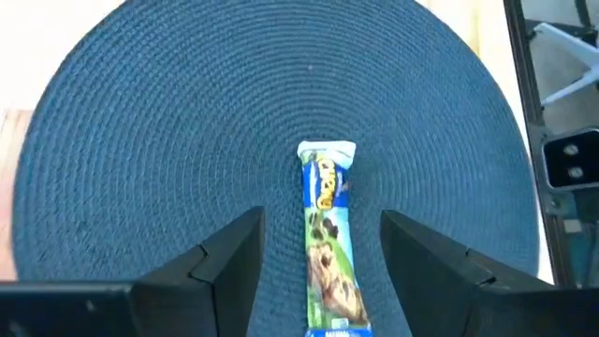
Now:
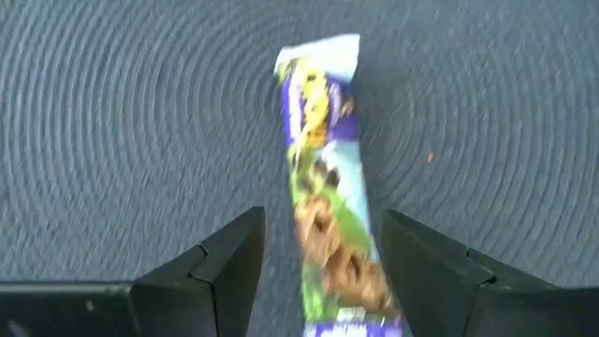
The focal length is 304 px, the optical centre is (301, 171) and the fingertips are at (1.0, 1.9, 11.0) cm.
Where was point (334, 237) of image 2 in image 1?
[333, 270]
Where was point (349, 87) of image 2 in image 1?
[347, 172]
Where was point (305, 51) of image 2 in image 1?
[318, 145]
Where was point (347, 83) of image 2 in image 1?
[346, 169]
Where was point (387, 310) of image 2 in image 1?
[364, 320]
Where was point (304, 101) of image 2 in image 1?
[320, 181]
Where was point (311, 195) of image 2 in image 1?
[321, 241]
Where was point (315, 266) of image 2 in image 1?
[318, 289]
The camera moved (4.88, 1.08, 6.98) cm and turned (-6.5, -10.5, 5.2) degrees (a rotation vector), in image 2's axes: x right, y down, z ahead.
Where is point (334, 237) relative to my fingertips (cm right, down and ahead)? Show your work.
In image 1: (333, 270)
Lens distortion: small
Without the rotation = (333, 270) rotated by (6.5, 10.5, -5.2) degrees = (397, 230)
Shift in x = 397 − 334 = 63 px
Pixels from centre = 397 − 301 = 96 px
Depth = (focal length × move right − pixels from centre × move ahead) / shift = (304 × 4.88 − 96 × 6.98) / 63 = (1483.52 − 670.08) / 63 = 813.44 / 63 = 12.9 cm
Right of the camera = (x − centre x) × depth / focal length = (334 − 301) × 12.9 / 304 = 1.4 cm
Down from the camera = (y − centre y) × depth / focal length = (237 − 171) × 12.9 / 304 = 2.8 cm
From the fingertips = (right, down, depth) − fingertips = (1.4, 2.8, 12.9) − (1.0, 1.9, 11.0) = (0.4, 0.9, 1.9) cm
Between the fingers? no
